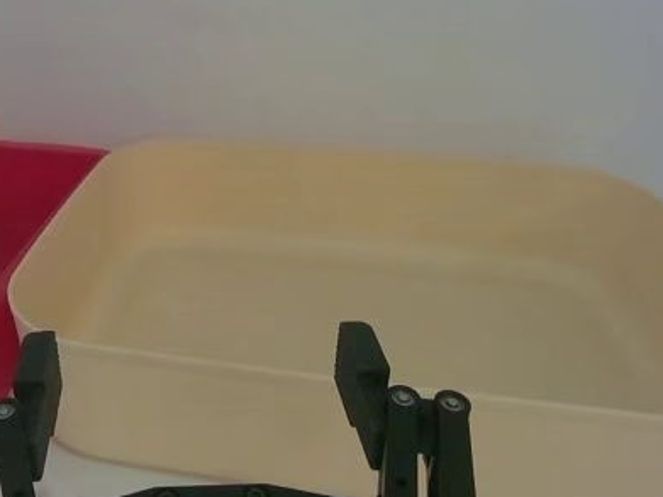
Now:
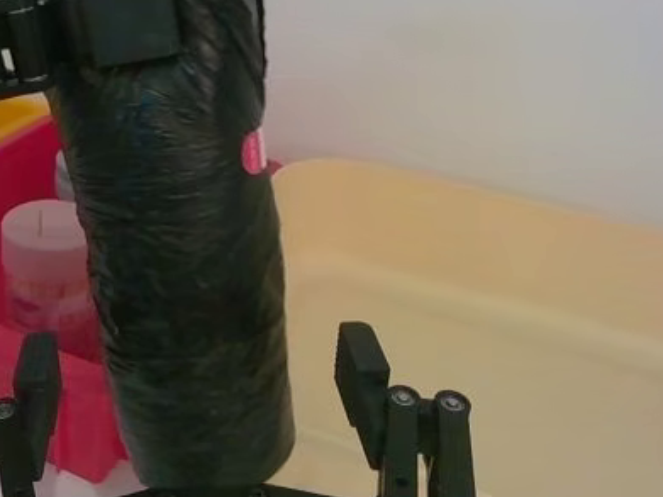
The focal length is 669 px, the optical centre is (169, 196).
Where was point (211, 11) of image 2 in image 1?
moved
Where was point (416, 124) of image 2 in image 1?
[230, 98]
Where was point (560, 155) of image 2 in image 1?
[352, 105]
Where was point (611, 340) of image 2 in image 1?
[416, 255]
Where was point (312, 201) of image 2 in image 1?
[149, 179]
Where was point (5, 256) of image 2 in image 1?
out of view
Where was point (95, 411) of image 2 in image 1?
out of view
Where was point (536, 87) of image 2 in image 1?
[321, 50]
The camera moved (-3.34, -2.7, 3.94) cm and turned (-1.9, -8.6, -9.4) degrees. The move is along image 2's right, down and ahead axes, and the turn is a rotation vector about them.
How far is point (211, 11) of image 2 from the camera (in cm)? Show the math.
In image 1: it moved, so can't triangulate
Depth by eye ≈ 13.6 cm
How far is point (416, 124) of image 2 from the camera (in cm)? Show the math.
In image 1: (230, 98)
Lens distortion: small
Corrected for the turn = (230, 98) rotated by (1.9, 8.6, 9.4) degrees = (351, 92)
Disparity in x = 351 - 416 = -65 px
Pixels from centre = 351 - 169 = 182 px
Depth = (focal length × move right - pixels from centre × move ahead) / disparity = (669 × (-3.34) - 182 × 3.94) / (-65) = (-2234.46 - 717.08) / (-65) = -2951.54 / (-65) = 45.4 cm
